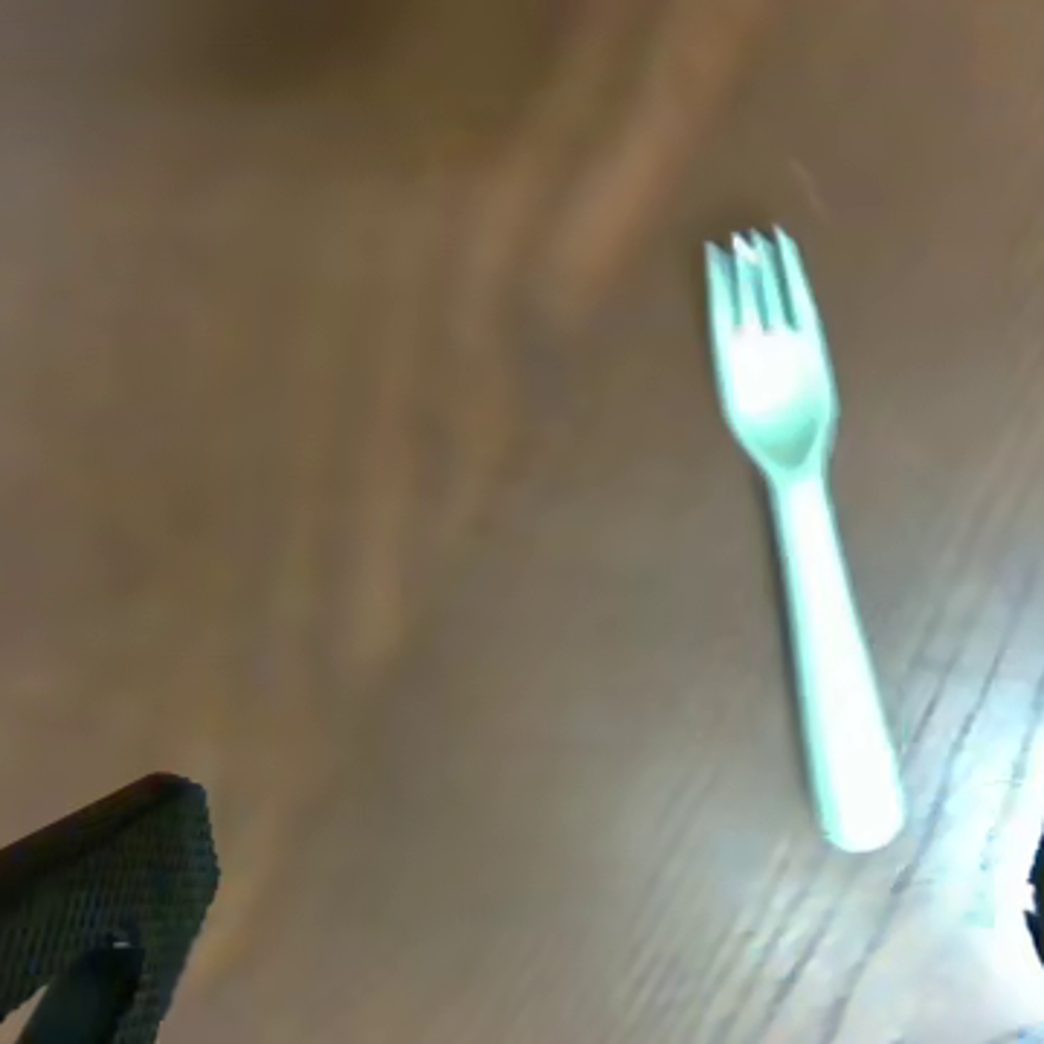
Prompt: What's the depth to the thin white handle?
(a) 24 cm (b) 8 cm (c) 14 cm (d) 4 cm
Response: a

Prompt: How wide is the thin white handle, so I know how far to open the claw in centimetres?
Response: 2 cm

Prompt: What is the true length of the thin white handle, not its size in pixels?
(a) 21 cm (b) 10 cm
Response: b

